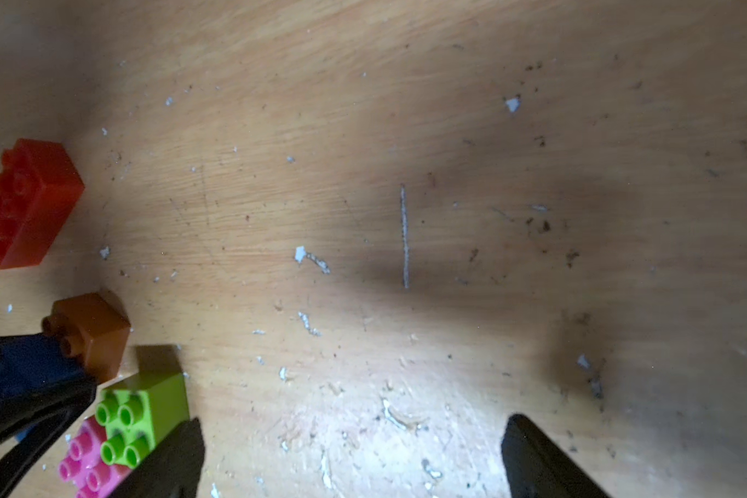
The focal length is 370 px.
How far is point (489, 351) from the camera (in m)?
0.12
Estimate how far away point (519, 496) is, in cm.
9.1
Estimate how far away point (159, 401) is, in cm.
15.9
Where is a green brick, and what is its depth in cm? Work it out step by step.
Pixel: (141, 407)
Edge pixels: (102, 425), (188, 413)
Size in the image = sqrt((188 - 102)^2 + (425 - 413)^2) = 87 px
True size ≈ 3.8 cm
Depth = focal length * true size / size in the image = 370 * 3.8 / 87 = 16.2 cm
